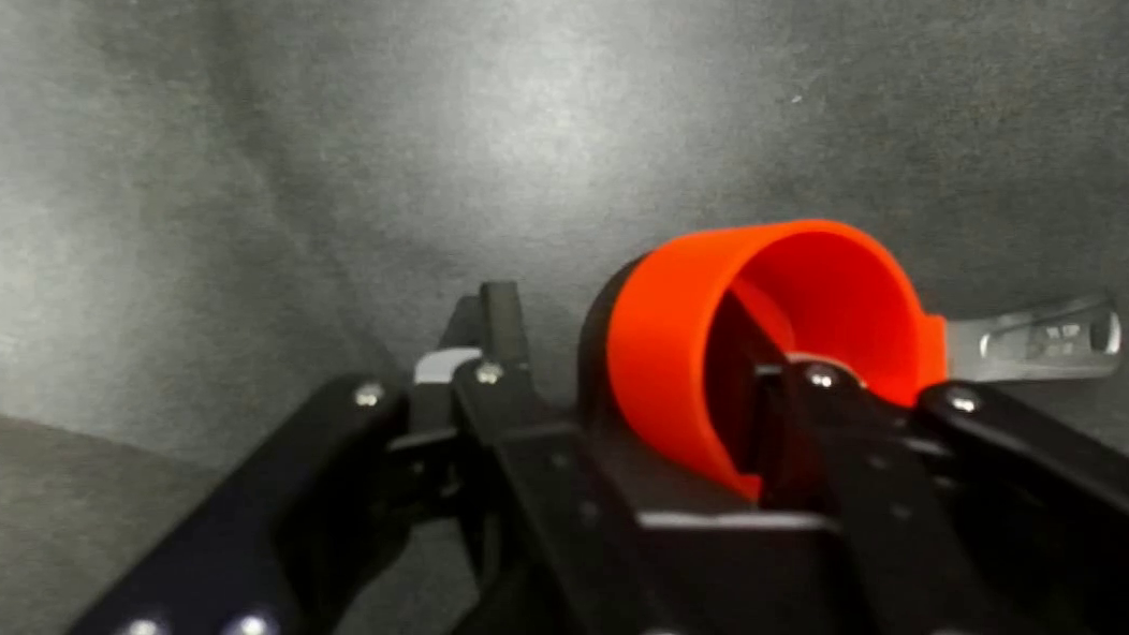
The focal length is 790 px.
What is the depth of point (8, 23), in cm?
16.9
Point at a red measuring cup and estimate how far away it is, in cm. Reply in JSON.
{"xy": [660, 336], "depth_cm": 14.9}
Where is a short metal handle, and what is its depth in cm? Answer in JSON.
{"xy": [1035, 341], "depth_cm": 18.7}
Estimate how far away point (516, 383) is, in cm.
12.4
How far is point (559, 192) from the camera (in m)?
0.179
